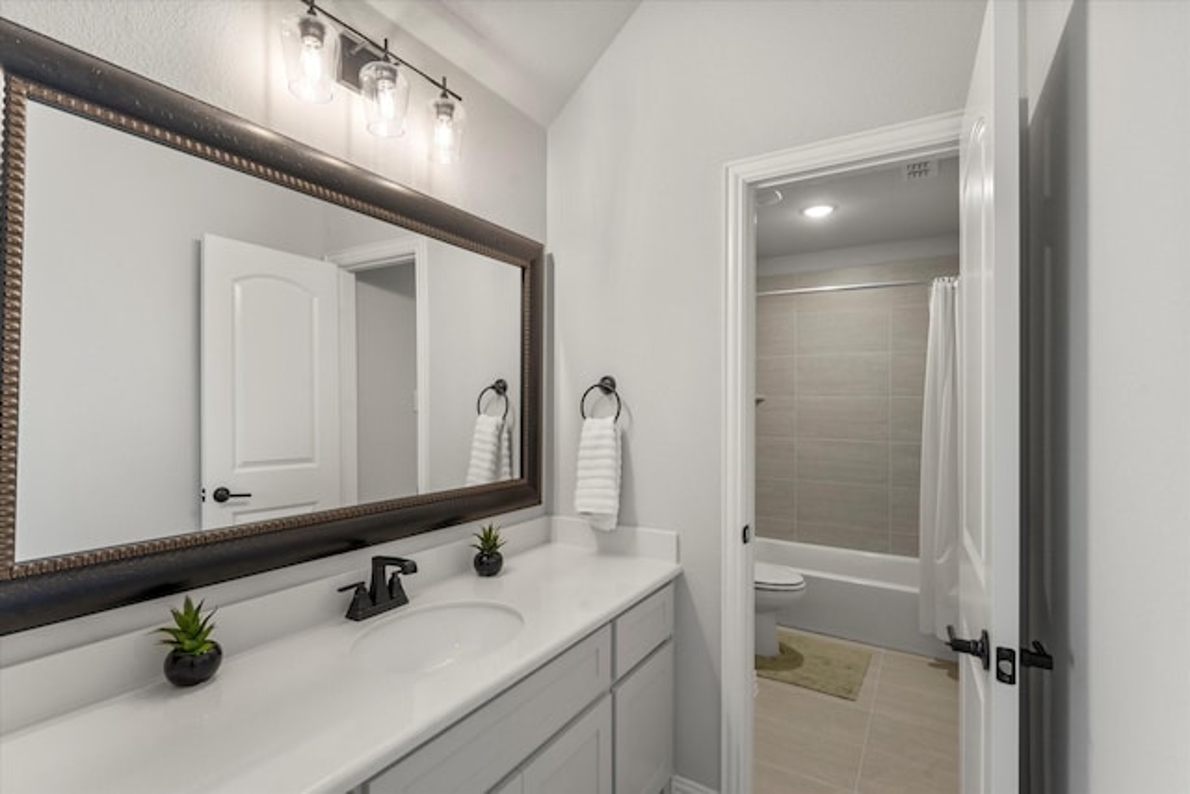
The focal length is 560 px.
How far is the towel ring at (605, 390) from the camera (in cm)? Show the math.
Endpoints: (614, 378), (615, 420)
Real span ≈ 14.5 cm
Apparent span = sqrt((615 - 614)^2 + (420 - 378)^2) = 42 px
Distance from the camera = focal length * real span / apparent span = 560 * 14.5 / 42 = 193.3 cm
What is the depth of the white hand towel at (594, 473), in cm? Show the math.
Endpoints: (605, 417), (599, 529)
Real span ≈ 38.3 cm
Apparent span = sqrt((605 - 599)^2 + (529 - 417)^2) = 112 px
Distance from the camera = focal length * real span / apparent span = 560 * 38.3 / 112 = 191.5 cm
